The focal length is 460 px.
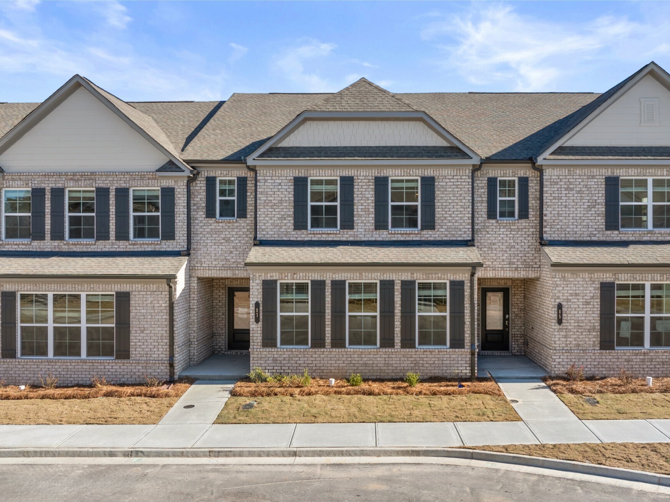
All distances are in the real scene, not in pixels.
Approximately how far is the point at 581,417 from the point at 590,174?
718cm

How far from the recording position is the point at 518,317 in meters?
15.1

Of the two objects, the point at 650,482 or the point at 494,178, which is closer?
the point at 650,482

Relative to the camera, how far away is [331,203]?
13.8 meters

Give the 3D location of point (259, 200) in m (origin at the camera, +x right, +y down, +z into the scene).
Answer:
(-2.25, -1.52, 13.91)

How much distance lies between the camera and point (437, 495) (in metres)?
7.25

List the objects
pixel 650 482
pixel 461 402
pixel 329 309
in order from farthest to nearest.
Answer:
pixel 329 309, pixel 461 402, pixel 650 482

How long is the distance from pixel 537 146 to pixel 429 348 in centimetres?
721

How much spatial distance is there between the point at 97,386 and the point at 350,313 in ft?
23.5

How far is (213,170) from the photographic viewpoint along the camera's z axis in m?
14.2

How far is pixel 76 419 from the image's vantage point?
35.0ft

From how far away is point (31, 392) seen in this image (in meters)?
12.5

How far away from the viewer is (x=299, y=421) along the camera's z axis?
1017cm

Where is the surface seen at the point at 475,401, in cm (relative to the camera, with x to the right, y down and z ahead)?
(345, 368, 1101)

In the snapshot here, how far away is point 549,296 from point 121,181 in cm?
1308

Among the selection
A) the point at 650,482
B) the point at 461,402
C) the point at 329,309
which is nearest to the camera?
the point at 650,482

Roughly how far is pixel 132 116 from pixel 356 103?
689 centimetres

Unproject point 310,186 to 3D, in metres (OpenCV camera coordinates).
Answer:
(-0.71, -1.96, 13.87)

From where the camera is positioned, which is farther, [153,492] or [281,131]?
[281,131]

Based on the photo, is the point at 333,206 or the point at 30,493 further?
the point at 333,206

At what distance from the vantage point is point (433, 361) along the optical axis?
12.8 meters

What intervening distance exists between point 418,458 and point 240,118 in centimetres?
1296

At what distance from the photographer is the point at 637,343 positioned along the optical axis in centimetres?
1263
